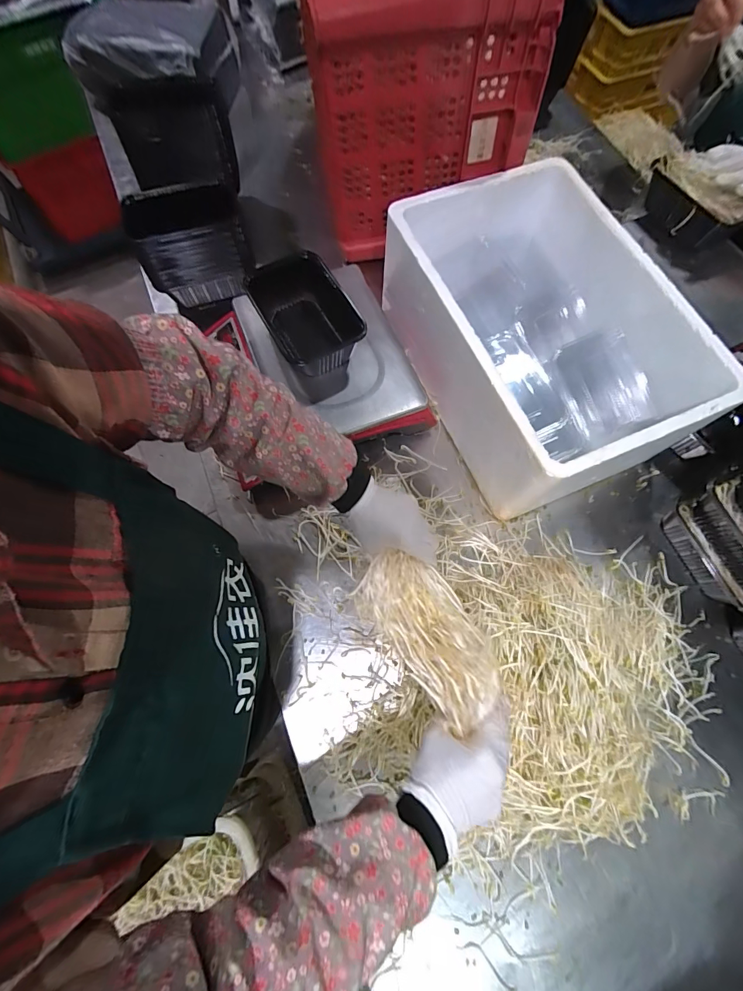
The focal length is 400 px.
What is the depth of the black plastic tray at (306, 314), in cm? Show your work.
Edge pixels: (274, 261), (340, 367)
Physical size ~ 18.5 cm
Size in pixels = sqrt((340 - 274)**2 + (367 - 261)**2) = 125 px
Distance = focal length * physical size / size in pixels = 400 * 18.5 / 125 = 59.2 cm
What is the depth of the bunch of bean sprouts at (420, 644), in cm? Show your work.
Edge pixels: (371, 557), (491, 713)
Physical size ~ 21.9 cm
Size in pixels = sqrt((491 - 371)**2 + (713 - 557)**2) = 197 px
Distance = focal length * physical size / size in pixels = 400 * 21.9 / 197 = 44.5 cm
